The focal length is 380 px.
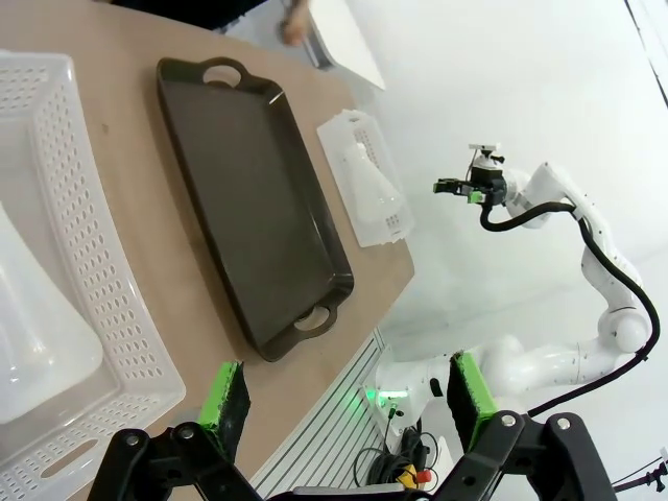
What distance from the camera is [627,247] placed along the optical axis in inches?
51.47

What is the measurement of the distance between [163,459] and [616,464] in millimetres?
2586

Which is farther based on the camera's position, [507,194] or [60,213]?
[507,194]

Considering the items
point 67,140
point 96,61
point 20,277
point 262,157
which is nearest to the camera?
point 20,277

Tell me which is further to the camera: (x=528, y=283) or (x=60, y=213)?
(x=528, y=283)

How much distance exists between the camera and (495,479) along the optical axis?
76mm

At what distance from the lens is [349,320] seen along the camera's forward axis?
66.3 cm

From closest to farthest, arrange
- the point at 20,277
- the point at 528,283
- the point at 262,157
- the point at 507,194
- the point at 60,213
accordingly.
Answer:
the point at 20,277 < the point at 60,213 < the point at 262,157 < the point at 507,194 < the point at 528,283

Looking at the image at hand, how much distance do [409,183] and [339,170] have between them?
922 mm

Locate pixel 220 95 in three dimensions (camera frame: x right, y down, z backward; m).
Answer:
(-0.164, -0.233, -0.500)

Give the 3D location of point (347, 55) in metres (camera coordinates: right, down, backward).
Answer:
(0.044, -0.653, -1.119)

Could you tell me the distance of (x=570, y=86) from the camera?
1.20 m

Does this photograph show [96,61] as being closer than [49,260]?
No

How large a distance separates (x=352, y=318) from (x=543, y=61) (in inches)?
51.95

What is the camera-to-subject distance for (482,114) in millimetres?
1392

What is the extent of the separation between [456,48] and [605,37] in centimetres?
66.7

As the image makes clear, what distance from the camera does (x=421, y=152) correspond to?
60.80 inches

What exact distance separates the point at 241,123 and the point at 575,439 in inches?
21.77

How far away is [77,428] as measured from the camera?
22.1cm

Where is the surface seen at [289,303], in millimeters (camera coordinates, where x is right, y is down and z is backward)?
(-61, 67, -523)

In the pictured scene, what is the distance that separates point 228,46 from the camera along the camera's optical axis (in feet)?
1.81

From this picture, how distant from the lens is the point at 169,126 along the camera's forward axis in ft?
1.29

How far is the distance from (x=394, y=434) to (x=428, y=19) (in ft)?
5.08
